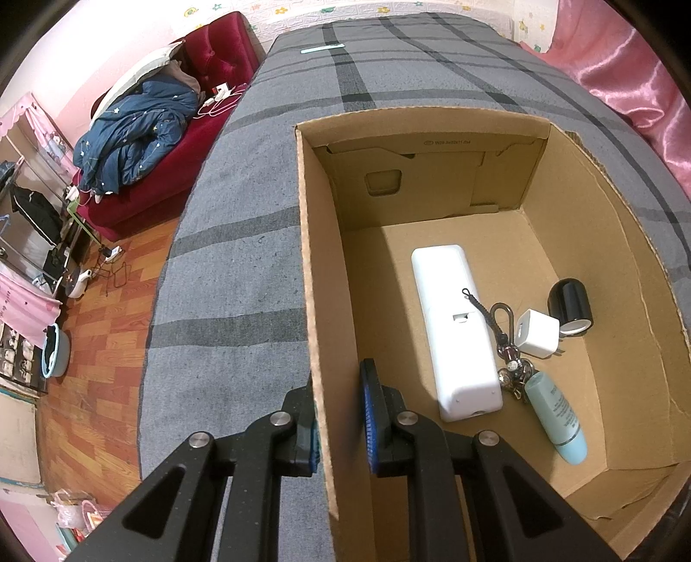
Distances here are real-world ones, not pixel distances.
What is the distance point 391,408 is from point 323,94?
558 mm

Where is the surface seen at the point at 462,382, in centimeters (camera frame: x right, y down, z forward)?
(8.1, 5.5, 15.7)

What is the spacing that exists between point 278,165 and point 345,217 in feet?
0.523

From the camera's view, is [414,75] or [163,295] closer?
[163,295]

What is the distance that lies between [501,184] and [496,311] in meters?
0.122

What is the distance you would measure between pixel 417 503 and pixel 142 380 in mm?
289

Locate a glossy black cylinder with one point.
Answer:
[570, 301]

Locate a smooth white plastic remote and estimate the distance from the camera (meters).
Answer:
(458, 333), 0.170 meters

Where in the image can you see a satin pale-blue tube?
[557, 417]

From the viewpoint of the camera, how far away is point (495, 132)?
15.3 cm

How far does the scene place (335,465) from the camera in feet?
0.226

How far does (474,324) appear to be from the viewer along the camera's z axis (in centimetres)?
17.1

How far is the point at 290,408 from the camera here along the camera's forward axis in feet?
0.273

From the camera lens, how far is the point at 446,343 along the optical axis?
0.556ft

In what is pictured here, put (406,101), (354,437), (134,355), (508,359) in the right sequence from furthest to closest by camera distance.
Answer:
(134,355) > (406,101) > (508,359) > (354,437)

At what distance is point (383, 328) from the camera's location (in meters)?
0.199

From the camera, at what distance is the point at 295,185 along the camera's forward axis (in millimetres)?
286

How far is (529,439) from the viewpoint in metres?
0.141

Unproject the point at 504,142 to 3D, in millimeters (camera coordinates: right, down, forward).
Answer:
(134, -129, 160)
